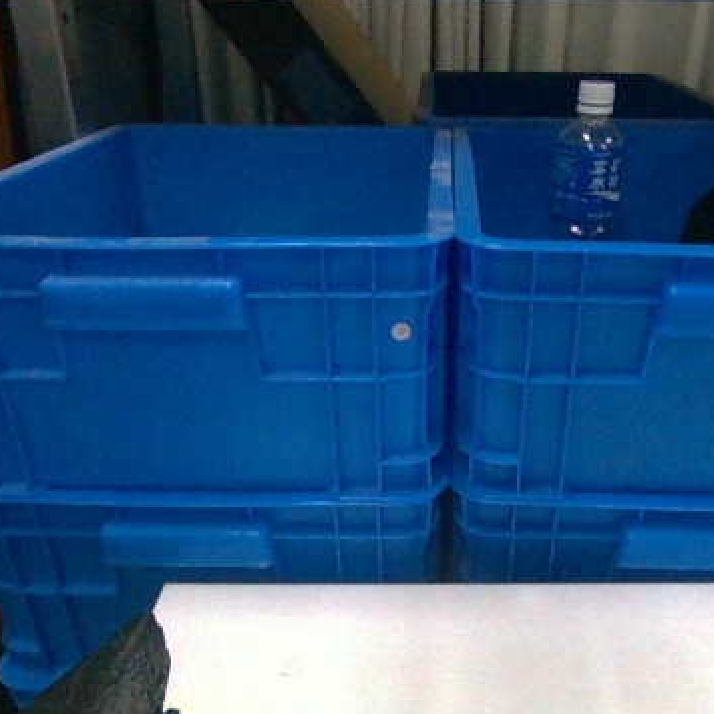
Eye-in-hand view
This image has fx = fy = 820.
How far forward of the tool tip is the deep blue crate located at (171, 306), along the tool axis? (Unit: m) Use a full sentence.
Along where the gripper points, the separation between its tips and the deep blue crate located at (171, 306) is 0.32 metres.
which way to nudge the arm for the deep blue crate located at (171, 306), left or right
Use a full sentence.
To line up with the deep blue crate located at (171, 306), the gripper must shift left.
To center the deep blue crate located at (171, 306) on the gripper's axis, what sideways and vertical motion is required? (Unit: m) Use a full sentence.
To line the gripper up with the deep blue crate located at (171, 306) in its own frame, it should move 0.14 metres left and 0.07 metres down.
